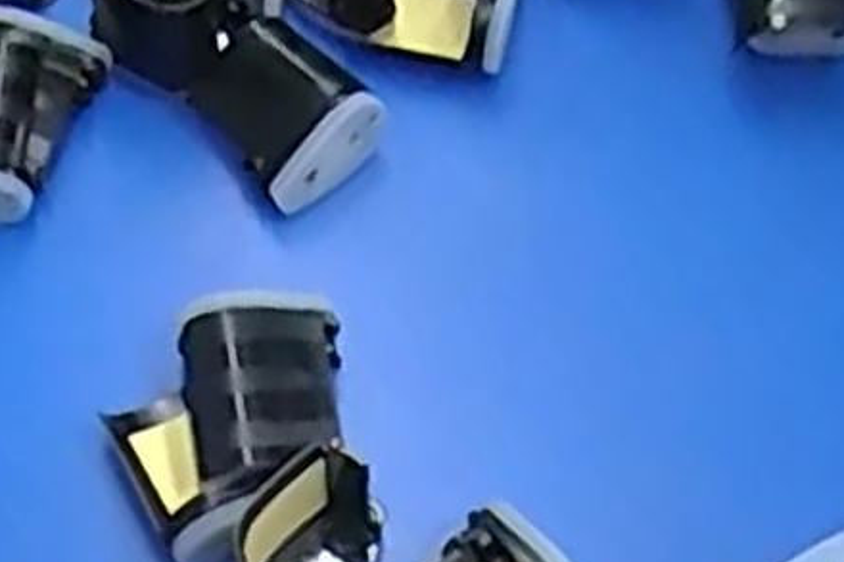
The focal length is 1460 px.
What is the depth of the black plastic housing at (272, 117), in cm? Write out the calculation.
Endpoints: (226, 31), (348, 178)
Real size ≈ 4.8 cm
Size in pixels = sqrt((348 - 226)^2 + (178 - 31)^2) = 191 px
Depth = focal length * real size / size in pixels = 1460 * 4.8 / 191 = 36.7 cm
